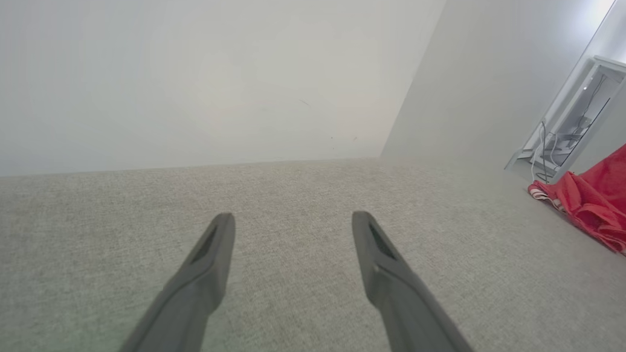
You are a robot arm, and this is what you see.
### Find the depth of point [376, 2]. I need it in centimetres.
Approximately 48.3 cm

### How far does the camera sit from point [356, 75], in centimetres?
Approximately 54.3 cm

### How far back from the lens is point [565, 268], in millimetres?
Approximately 260 mm

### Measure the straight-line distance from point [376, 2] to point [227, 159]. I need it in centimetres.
Approximately 34.6 cm

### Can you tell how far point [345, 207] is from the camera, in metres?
Approximately 0.248 m

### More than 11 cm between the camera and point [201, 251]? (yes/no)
No

